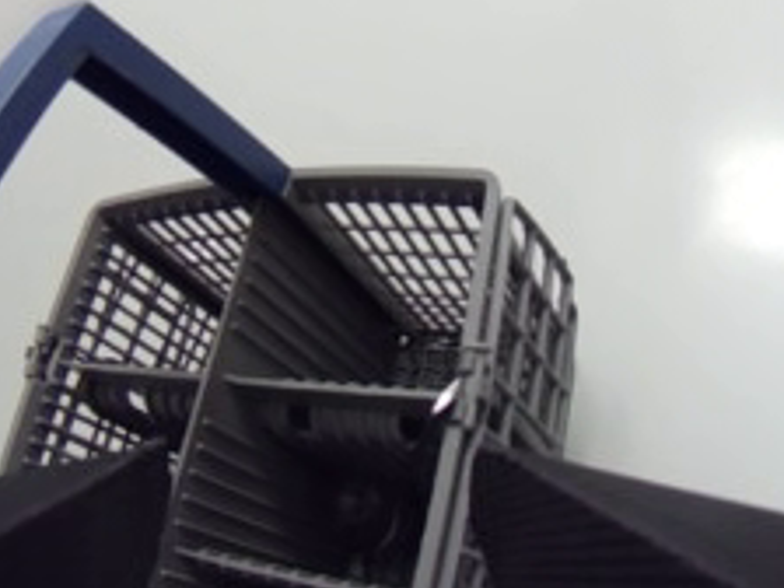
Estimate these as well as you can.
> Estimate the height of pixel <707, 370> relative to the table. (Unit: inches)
0.0 inches
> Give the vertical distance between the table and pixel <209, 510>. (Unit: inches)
4.1 inches
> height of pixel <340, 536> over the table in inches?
1.5 inches
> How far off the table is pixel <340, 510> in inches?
1.7 inches
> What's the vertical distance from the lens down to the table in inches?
11.0 inches
